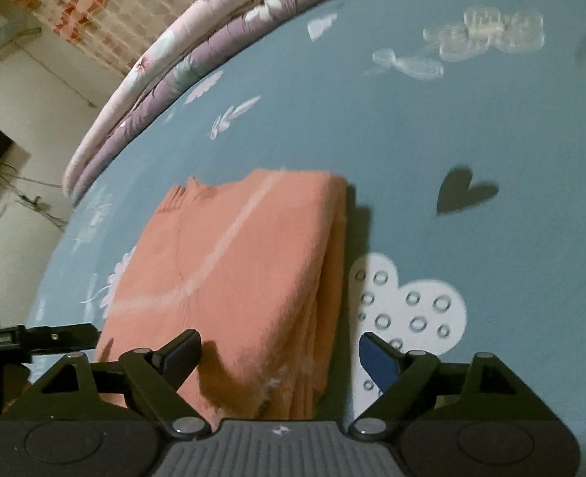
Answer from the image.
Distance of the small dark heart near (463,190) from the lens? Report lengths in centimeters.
approximately 16.7 centimeters

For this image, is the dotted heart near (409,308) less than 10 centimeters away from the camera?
no

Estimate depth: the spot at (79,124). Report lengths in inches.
approximately 80.7 inches

